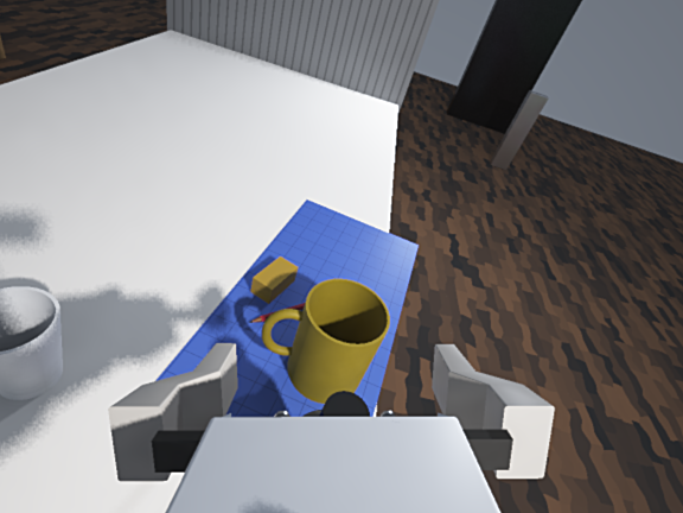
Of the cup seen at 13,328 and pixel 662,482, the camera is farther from pixel 662,482.
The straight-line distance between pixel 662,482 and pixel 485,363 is 60.5 cm.
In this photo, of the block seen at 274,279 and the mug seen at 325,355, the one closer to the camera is the mug.
